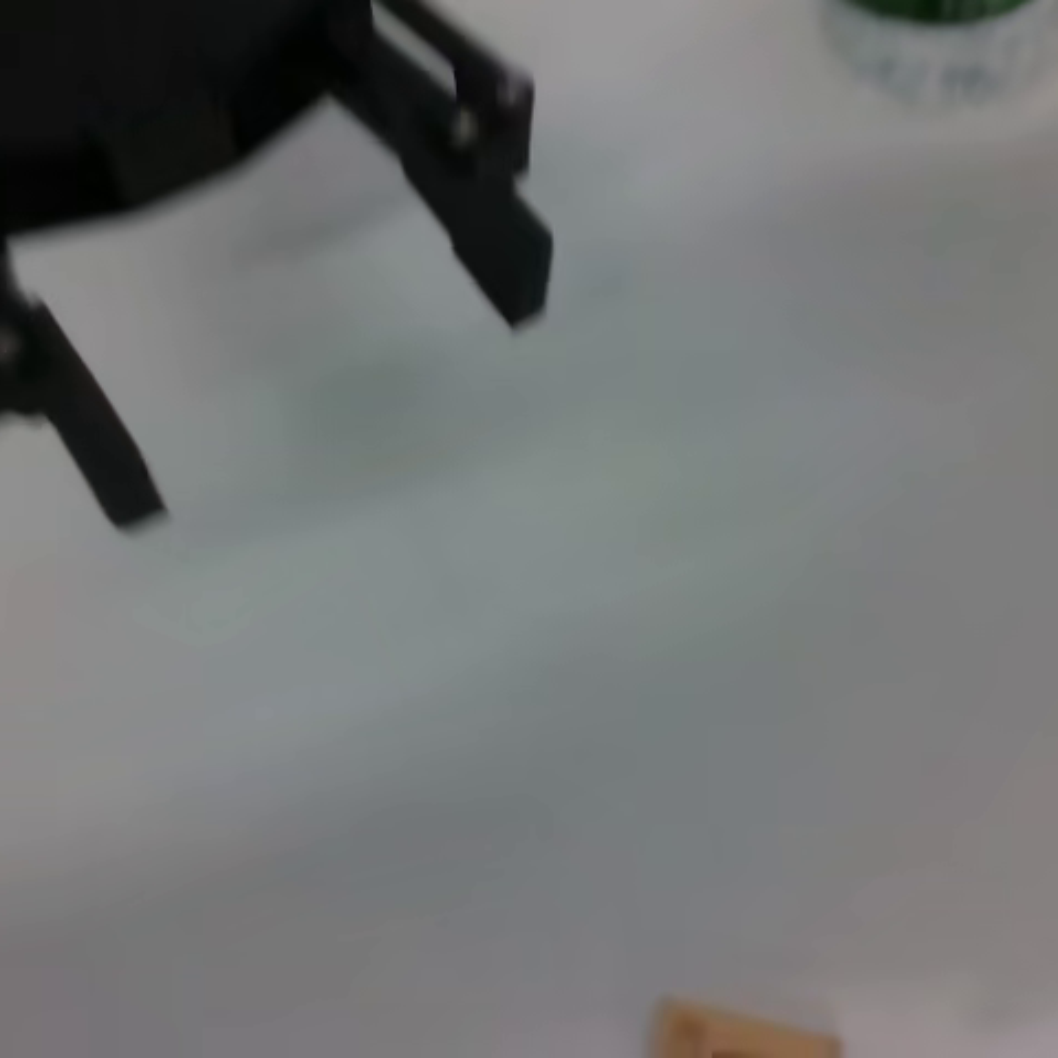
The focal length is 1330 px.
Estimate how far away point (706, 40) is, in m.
0.356
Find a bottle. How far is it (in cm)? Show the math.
Position in the image: (937, 54)
Opposite edges: (840, 52), (1056, 52)
Span in the image = 1056 - 840 = 216 px
Real span ~ 5.1 cm
Depth = focal length * real span / span in the image = 1330 * 5.1 / 216 = 31.4 cm
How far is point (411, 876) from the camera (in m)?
0.268
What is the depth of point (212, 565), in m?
0.314
